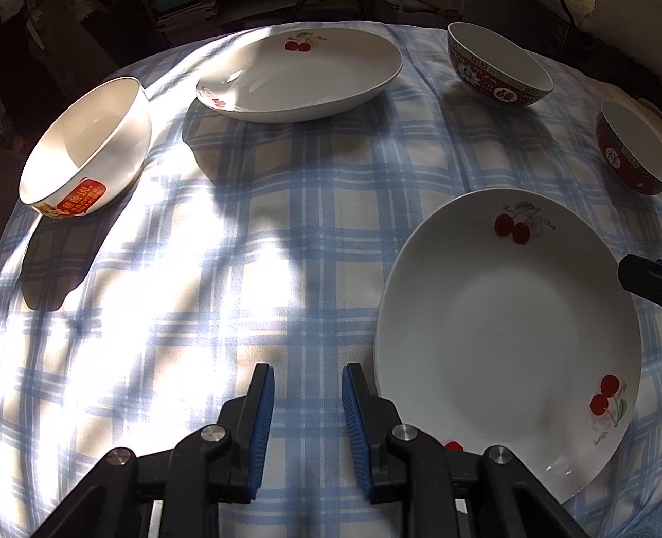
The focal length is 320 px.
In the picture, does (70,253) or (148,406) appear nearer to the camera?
(148,406)

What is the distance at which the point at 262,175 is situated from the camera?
0.215 m

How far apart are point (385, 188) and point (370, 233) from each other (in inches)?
1.43

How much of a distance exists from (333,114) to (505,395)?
8.70 inches

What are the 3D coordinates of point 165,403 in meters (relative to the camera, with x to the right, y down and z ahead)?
(-0.096, 0.078, 0.155)

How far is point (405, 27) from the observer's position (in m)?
0.331

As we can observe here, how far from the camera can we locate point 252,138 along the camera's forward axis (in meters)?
0.234

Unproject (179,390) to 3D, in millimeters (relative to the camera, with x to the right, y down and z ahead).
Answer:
(-87, 69, 158)

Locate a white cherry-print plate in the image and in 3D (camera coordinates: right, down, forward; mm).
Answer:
(508, 327), at (108, 33, 168)

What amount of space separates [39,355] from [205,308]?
0.520ft

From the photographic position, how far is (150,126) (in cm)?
20.7

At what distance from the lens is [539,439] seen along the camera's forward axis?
14.0 cm

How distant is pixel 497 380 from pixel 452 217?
0.097m

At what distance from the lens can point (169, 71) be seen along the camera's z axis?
31.1 centimetres

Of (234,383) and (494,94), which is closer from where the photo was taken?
(234,383)

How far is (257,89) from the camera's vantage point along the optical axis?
0.266m

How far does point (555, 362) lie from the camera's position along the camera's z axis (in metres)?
0.157

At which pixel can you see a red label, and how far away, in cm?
[82, 198], 16.9 cm
